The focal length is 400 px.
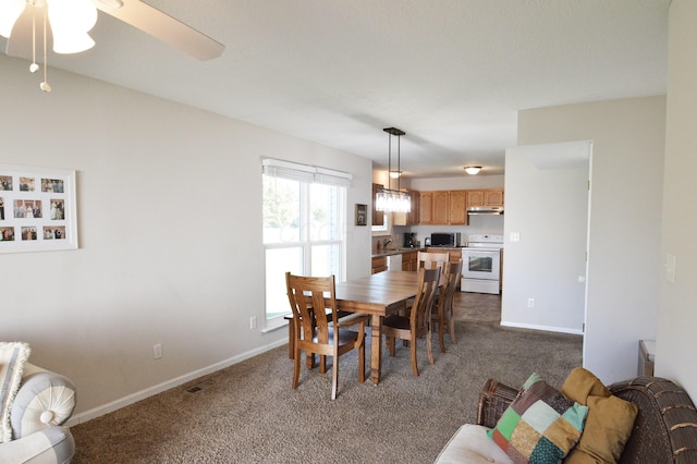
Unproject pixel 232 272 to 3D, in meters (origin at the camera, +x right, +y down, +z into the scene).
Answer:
(-1.12, 0.39, 3.81)

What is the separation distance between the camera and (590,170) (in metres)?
3.19

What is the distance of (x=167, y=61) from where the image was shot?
2.42 metres

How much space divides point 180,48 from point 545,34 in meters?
1.74

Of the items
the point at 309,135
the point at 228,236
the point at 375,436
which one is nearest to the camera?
the point at 375,436

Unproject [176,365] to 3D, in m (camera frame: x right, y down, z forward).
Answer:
(-1.43, 1.11, 3.30)

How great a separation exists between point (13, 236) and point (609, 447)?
10.4 ft

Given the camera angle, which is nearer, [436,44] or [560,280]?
[436,44]

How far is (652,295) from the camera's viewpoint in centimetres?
303

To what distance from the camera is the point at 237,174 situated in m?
3.84

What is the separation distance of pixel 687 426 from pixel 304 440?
1975 millimetres

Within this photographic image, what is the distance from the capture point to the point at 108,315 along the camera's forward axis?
2824mm

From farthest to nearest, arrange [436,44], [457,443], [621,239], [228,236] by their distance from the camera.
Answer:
[228,236] > [621,239] > [436,44] > [457,443]

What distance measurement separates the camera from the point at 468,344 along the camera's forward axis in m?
4.34

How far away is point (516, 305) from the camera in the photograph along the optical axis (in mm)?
5066

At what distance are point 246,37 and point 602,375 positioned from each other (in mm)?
3562

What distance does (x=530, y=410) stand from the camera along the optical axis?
163 cm

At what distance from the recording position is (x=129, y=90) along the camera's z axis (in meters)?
2.92

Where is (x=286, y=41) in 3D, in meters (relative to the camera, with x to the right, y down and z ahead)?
(-0.33, -1.02, 2.12)

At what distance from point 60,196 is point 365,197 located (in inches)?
160

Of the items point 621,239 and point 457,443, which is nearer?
point 457,443

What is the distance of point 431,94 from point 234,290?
251cm

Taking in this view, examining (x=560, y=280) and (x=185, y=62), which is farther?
(x=560, y=280)
